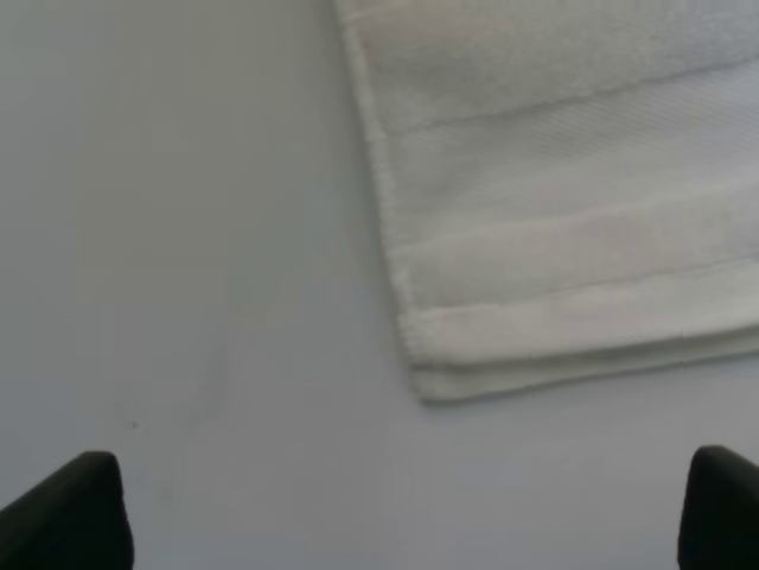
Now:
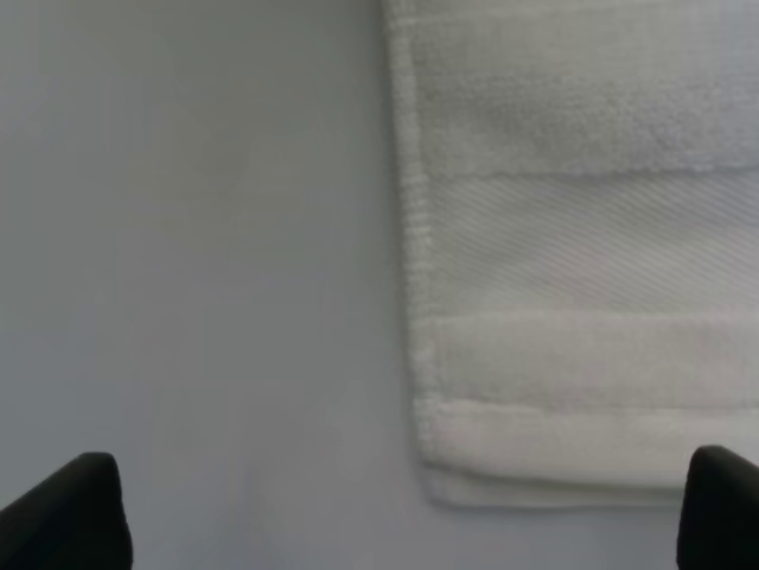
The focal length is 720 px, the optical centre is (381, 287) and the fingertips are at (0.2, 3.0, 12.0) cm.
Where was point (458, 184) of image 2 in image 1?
[408, 135]
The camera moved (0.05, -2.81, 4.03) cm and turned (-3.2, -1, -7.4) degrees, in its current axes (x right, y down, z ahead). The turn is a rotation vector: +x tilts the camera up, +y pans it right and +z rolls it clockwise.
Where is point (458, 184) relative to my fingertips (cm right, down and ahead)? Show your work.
Same point in image 1: (408, 135)
Lens distortion: small
Without the rotation = (408, 135) rotated by (3.2, 1, 7.4) degrees = (443, 98)
Parallax in y = 98 - 184 = -86 px
Pixels from centre = 98 - 287 = -189 px
Depth = (focal length * move down - pixels from centre * move ahead) / parallax = (720 * (-2.81) - (-189) * 4.03) / (-86) = (-2023.2 - (-761.67)) / (-86) = -1261.53 / (-86) = 14.7 cm
Right of the camera = (x - centre x) * depth / focal length = (458 - 381) * 14.7 / 720 = 1.6 cm
Down from the camera = (y - centre y) * depth / focal length = (184 - 287) * 14.7 / 720 = -2.1 cm
From the fingertips = (right, down, depth) - fingertips = (1.6, -2.1, 14.7) - (0.2, 3.0, 12.0) = (1.4, -5.1, 2.7) cm
Between the fingers? no
